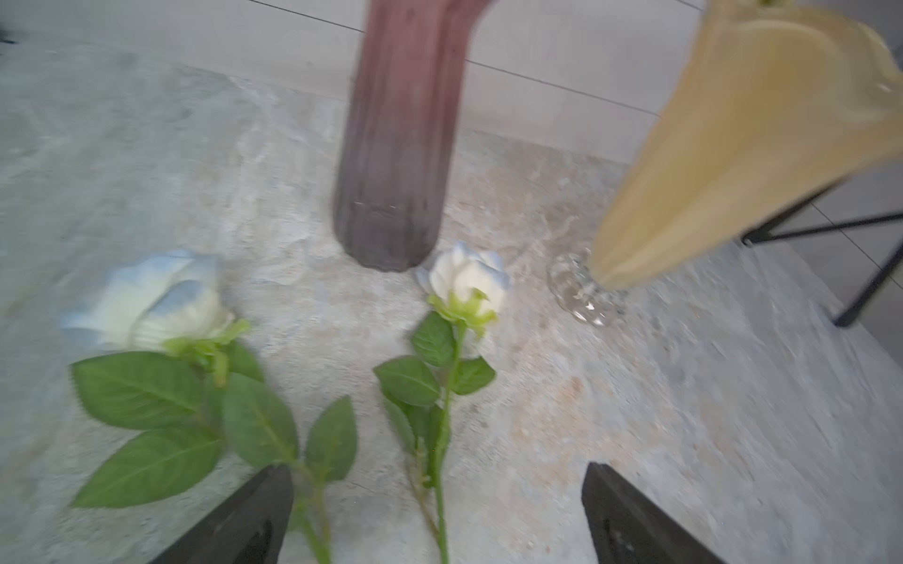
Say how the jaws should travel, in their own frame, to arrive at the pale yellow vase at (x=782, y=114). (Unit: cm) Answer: right: 17.3, up: 9.2, forward: 11.8
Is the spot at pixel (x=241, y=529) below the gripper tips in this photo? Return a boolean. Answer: True
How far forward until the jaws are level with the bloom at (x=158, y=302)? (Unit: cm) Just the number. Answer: 9.0
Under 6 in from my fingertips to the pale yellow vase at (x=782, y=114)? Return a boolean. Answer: False
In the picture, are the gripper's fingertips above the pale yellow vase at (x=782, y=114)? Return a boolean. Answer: False
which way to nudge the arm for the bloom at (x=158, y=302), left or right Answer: left
